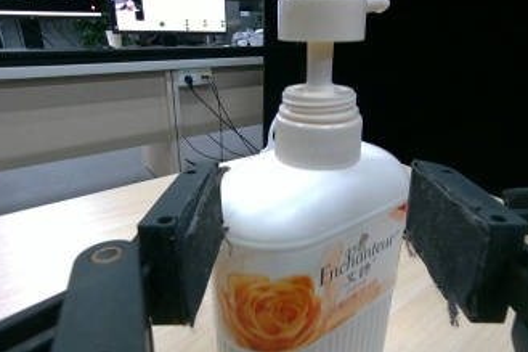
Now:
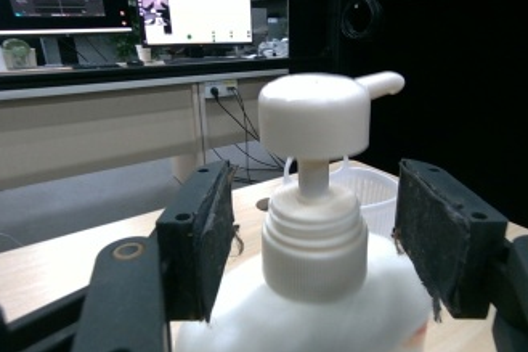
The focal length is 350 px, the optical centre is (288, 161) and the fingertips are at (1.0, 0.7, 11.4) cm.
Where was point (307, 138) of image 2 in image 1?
[320, 25]
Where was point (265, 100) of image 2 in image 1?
out of view
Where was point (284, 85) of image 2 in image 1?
out of view
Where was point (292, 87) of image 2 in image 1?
out of view
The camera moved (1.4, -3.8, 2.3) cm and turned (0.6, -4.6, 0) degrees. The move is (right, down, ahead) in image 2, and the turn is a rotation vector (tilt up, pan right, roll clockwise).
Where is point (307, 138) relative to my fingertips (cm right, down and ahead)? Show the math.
Same point in image 1: (320, 25)
Lens distortion: small
Corrected for the turn = (320, 25) rotated by (-0.6, 4.6, 0) degrees = (348, 28)
Shift in y = 28 − 138 = -110 px
Pixels from centre = 28 − 161 = -133 px
Depth = (focal length × move down − pixels from centre × move ahead) ÷ shift = (350 × (-3.8) − (-133) × 2.3) ÷ (-110) = (-1330 − (-305.9)) ÷ (-110) = -1024.1 ÷ (-110) = 9.3 cm
Right of the camera = (x − centre x) × depth ÷ focal length = (307 − 288) × 9.3 ÷ 350 = 0.5 cm
Down from the camera = (y − centre y) × depth ÷ focal length = (138 − 161) × 9.3 ÷ 350 = -0.6 cm
Offset = (right, down, depth) − fingertips = (0.5, -0.6, 9.3) − (1.0, 0.7, 11.4) = (-0.5, -1.3, -2.1) cm
Between the fingers? no
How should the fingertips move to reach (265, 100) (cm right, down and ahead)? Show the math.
Same point in image 1: out of view, so can't triangulate
Depth ≈ 9.4 cm
Right of the camera = (x − centre x) × depth ÷ focal length = (265 − 288) × 9.4 ÷ 350 = -0.6 cm
Down from the camera = (y − centre y) × depth ÷ focal length = (100 − 161) × 9.4 ÷ 350 = -1.6 cm
Offset = (right, down, depth) − fingertips = (-0.6, -1.6, 9.4) − (1.0, 0.7, 11.4) = (-1.6, -2.3, -2.0) cm
Between the fingers? no
